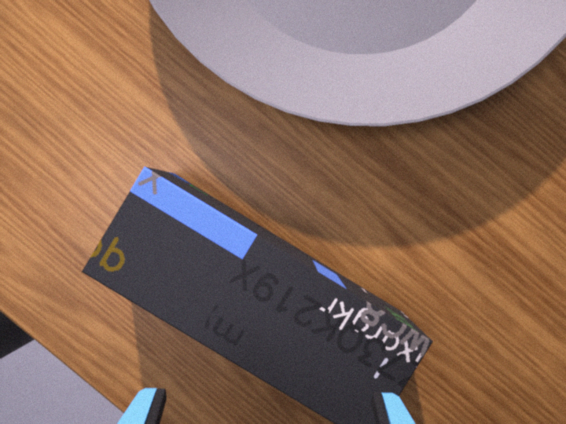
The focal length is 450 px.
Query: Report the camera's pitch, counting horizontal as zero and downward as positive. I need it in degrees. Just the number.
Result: 88
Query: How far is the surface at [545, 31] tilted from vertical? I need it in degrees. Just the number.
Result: 55
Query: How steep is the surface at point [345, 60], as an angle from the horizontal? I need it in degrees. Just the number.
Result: 29
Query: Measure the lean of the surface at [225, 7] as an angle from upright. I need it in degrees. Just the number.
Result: 60
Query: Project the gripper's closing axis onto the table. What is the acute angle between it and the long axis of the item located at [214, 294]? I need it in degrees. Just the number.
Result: 30
